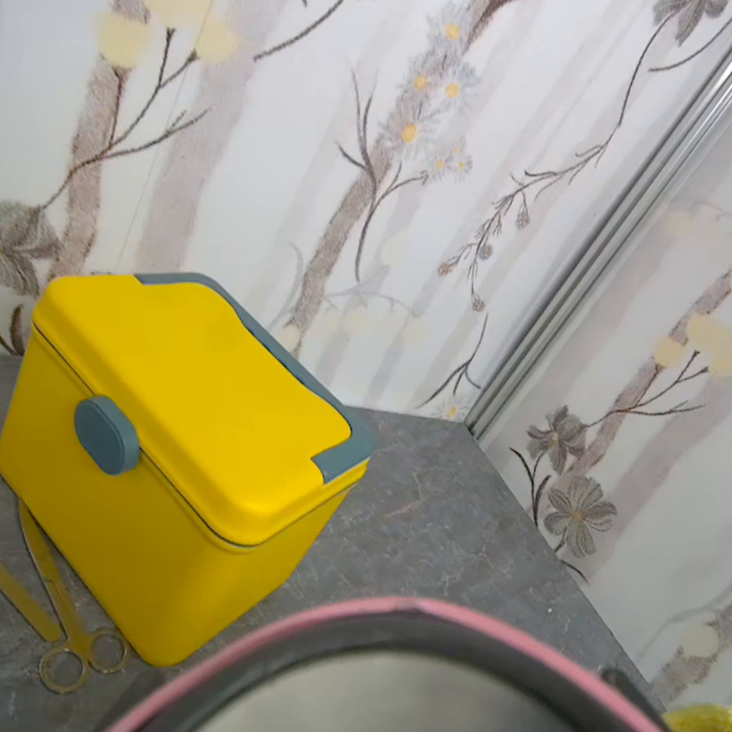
### The length of the lid at (244,432) is what (centimetres)? Number only.
20.6

### what's the real distance the lid at (244,432) to the yellow box at (179,451)
Report lengths in centimetres. Number only.
4.5

